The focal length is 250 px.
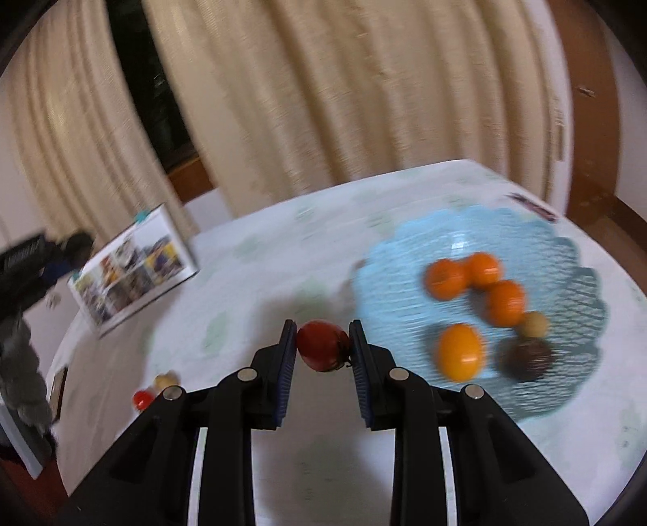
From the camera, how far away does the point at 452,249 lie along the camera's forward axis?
23.4 centimetres

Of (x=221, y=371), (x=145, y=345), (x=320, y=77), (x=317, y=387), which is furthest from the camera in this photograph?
(x=320, y=77)

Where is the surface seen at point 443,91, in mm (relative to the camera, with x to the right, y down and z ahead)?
(350, -500, 537)

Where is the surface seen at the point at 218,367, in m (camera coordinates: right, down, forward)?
(-0.112, 0.112, 0.233)

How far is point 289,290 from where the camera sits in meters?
0.30

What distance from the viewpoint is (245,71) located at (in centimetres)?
43.1

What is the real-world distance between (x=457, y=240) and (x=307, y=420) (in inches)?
8.73

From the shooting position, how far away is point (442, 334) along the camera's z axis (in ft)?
0.52

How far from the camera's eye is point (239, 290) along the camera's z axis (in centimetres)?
33.1

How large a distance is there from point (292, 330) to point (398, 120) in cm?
61.3

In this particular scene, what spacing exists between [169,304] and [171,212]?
415mm

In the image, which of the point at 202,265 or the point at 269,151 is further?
the point at 269,151

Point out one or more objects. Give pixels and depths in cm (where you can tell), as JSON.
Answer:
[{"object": "light-blue mesh basket", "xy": [409, 259]}, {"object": "tablecloth", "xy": [259, 259], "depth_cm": 37.5}, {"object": "oranges", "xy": [445, 279], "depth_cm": 19.7}, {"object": "red tomato", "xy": [323, 345], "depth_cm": 11.1}, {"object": "dark round fruit", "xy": [526, 359]}]

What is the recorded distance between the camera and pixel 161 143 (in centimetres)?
131.1

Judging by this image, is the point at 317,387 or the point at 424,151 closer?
the point at 317,387

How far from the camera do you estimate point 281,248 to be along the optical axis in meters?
0.38

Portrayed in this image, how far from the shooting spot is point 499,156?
1.987ft

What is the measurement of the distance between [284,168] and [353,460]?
0.60 meters
